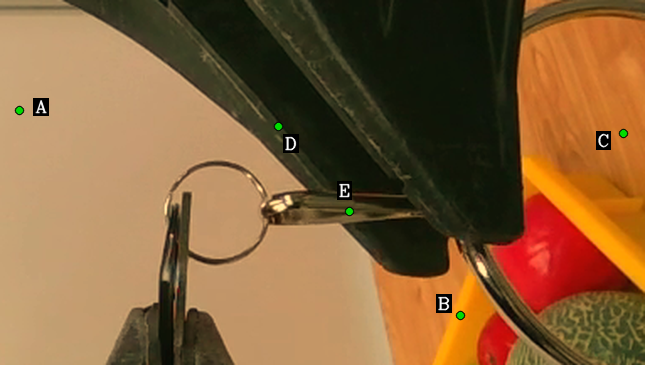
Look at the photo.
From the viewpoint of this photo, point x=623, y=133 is 0.504 metres away.
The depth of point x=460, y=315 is 0.562 metres.
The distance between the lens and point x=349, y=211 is 0.133 metres.
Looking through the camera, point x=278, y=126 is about 0.136 metres away.
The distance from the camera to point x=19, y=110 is 0.828 metres.
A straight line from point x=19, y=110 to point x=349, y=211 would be 0.791 metres long.
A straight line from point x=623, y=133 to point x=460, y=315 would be 0.165 metres long.
